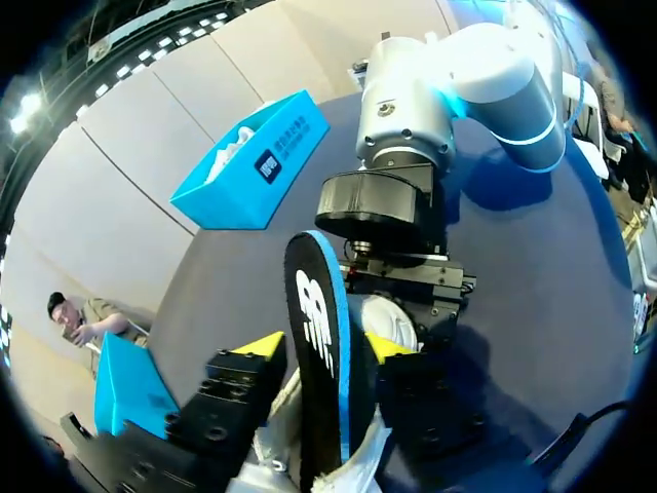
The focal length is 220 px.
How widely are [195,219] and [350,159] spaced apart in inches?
16.69

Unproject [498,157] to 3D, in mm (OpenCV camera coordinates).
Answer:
(279, -152, 245)

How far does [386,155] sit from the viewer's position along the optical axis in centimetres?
16.0

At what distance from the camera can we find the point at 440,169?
0.530 feet

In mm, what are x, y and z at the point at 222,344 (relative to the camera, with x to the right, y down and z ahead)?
(-168, 150, 298)

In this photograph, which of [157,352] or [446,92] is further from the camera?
[157,352]

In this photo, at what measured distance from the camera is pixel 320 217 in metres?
0.12

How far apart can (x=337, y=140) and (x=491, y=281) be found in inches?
17.86

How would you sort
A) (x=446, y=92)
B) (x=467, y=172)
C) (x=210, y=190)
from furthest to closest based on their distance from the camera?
1. (x=210, y=190)
2. (x=467, y=172)
3. (x=446, y=92)

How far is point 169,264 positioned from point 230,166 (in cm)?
145.1

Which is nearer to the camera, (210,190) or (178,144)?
(210,190)

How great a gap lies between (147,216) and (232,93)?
142.1cm

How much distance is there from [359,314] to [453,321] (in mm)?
73

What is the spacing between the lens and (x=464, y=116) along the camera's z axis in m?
0.16

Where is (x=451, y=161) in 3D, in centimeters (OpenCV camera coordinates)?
(10.9, -7.9, 15.6)

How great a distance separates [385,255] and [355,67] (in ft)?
5.45

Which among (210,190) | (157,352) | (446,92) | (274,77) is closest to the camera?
(446,92)

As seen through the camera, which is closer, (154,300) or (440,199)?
(440,199)

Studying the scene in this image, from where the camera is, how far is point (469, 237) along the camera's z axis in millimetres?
216

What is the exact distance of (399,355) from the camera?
86 millimetres

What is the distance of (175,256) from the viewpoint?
1.37m

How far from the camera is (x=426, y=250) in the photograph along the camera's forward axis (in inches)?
5.56

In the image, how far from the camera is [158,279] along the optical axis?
48.92 inches
